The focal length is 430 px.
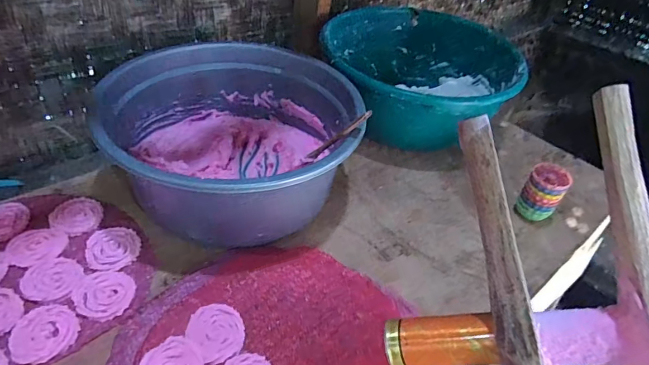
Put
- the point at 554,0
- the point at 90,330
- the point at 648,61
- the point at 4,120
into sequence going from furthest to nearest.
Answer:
the point at 554,0
the point at 648,61
the point at 4,120
the point at 90,330

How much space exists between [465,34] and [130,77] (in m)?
0.76

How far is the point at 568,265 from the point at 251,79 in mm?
665

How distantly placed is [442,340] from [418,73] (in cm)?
96.9

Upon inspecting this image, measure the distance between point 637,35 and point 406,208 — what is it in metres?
1.59

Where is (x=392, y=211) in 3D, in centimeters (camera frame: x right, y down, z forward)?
(12.4, 5.3, 77.8)

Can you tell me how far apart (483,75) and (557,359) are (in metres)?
0.89

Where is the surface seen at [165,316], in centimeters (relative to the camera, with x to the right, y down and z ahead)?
(-20.9, 17.6, 56.3)

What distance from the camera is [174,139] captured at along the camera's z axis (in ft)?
2.69

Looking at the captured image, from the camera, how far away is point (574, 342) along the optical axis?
0.26 metres

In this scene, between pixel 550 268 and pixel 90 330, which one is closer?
pixel 90 330

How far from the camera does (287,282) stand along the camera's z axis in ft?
2.07

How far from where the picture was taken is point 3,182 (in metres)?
0.84

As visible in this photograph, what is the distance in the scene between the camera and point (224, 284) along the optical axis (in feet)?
2.01

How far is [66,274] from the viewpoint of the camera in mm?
596

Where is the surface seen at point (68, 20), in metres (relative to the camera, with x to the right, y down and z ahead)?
(-0.467, -0.296, 0.782)

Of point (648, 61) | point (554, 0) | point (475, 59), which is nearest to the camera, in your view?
point (475, 59)

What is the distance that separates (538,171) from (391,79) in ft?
1.72

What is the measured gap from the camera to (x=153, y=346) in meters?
0.53

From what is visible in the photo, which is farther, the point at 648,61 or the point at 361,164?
the point at 648,61

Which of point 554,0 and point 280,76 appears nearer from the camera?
point 280,76

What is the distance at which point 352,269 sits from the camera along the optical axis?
2.217 ft

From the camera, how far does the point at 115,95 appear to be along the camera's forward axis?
67.8 cm
